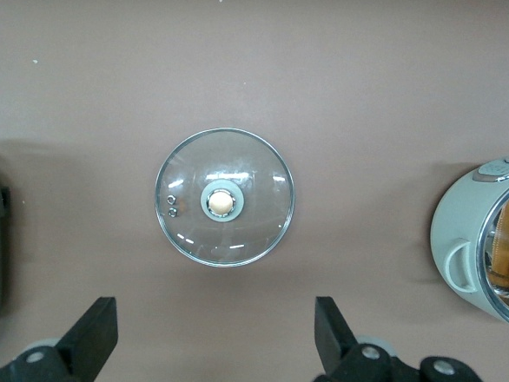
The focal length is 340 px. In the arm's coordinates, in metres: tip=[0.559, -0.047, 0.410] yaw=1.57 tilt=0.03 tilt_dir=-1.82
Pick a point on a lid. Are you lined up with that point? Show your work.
Lid: at (227, 200)
Spot straight below the gripper: (239, 195)
Gap right in the picture ~ -0.019 m
Gap up in the picture ~ -0.003 m
Picture right, in the arm's axes = (cos(yaw), sin(yaw)) = (cos(1.57), sin(1.57)) = (0.001, 1.000)
Picture up, in the arm's axes = (-sin(yaw), cos(yaw)) = (-1.000, 0.001)
Move = gap right * picture right + gap up * picture up = -0.019 * (0.001, 1.000) + (-0.003) * (-1.000, 0.001) = (0.003, -0.019) m
New position = tip + move = (0.559, -0.047) + (0.003, -0.019) = (0.562, -0.066) m
Length of the move = sqrt(0.003**2 + (-0.019)**2) = 0.019 m
Lined up (within 0.02 m)? 0.019 < 0.02, so yes
